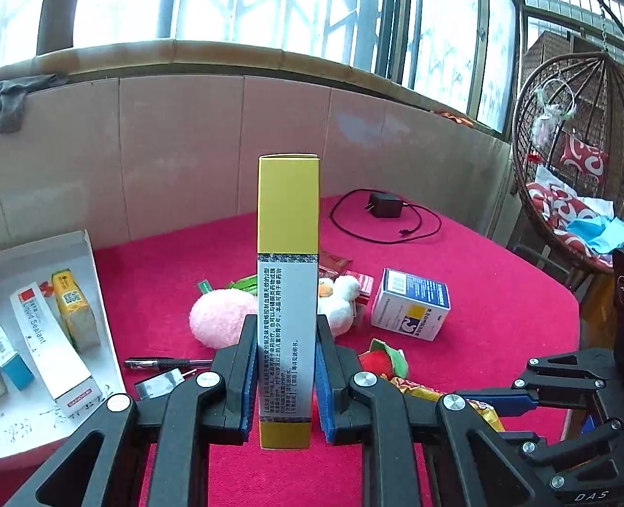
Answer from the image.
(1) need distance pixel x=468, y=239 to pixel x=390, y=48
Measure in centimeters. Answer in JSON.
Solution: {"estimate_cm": 62.8}
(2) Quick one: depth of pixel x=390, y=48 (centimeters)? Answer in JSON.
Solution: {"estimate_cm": 73.3}
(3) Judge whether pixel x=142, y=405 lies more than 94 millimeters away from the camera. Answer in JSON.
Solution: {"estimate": false}
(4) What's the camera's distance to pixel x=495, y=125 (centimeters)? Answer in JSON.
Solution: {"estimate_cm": 172.5}
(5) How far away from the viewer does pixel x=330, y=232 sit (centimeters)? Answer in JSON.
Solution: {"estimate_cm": 51.7}
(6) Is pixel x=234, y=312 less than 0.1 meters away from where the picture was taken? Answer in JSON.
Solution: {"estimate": false}
